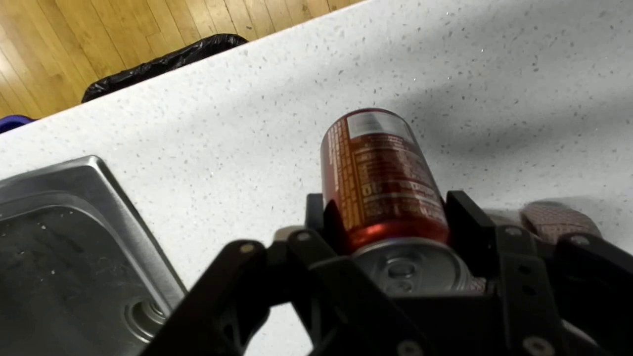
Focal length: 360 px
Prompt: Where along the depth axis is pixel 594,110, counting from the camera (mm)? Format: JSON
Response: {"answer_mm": 253}

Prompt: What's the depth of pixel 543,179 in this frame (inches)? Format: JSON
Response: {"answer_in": 11.0}

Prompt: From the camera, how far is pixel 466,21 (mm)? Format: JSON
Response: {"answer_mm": 239}

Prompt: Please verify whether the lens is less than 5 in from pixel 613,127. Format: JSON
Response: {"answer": false}

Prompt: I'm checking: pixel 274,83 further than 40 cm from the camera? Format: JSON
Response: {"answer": false}

